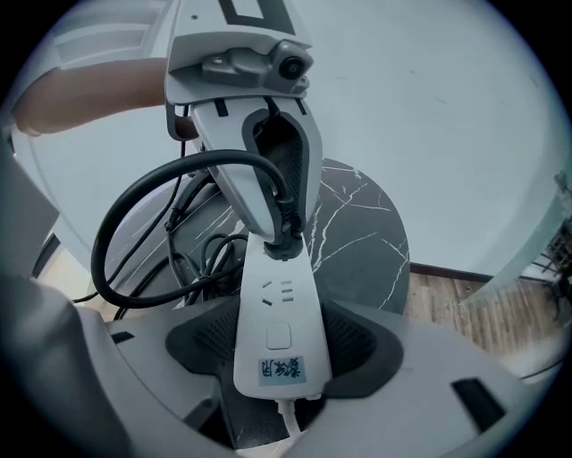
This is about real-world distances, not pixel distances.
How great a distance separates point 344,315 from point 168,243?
253 millimetres

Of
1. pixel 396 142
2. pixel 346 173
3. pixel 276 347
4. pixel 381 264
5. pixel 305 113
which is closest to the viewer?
pixel 276 347

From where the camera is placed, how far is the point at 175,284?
0.13 meters

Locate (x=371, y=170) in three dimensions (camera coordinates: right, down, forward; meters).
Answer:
(0.373, -0.264, 0.499)

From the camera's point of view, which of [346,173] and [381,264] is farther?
[346,173]

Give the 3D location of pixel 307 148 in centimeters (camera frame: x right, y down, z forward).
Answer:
(1.7, -6.4, 9.4)

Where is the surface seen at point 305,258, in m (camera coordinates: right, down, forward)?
(0.018, 0.024, 0.119)

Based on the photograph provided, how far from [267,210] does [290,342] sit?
0.274ft

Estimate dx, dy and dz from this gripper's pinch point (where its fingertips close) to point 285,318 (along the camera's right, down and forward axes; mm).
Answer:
(7, 4, -27)

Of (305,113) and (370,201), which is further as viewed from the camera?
(370,201)

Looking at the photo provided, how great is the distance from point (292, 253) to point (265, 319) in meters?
0.05

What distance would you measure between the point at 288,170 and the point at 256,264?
0.08 meters

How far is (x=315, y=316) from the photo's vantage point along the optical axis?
0.256 ft

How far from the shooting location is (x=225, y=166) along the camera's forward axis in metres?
0.07

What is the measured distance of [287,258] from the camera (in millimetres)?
107

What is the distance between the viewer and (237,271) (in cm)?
13.7

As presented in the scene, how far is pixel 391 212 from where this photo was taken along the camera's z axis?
0.18 metres

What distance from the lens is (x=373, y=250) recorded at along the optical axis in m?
0.14

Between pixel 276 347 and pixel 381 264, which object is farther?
pixel 381 264

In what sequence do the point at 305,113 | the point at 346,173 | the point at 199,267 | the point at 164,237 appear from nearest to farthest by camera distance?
1. the point at 305,113
2. the point at 199,267
3. the point at 164,237
4. the point at 346,173

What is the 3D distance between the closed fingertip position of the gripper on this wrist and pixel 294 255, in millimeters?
36

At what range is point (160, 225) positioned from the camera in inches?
9.09

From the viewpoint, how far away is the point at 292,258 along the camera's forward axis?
11.1cm

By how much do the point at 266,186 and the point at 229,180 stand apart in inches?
0.91

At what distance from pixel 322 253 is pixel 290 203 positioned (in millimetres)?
79

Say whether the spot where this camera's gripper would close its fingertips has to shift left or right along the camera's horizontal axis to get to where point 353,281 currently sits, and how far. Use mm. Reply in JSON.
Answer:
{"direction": "right", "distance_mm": 73}

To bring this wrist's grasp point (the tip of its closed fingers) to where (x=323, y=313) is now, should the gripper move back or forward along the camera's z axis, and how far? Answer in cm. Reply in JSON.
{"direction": "back", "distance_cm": 2.6}
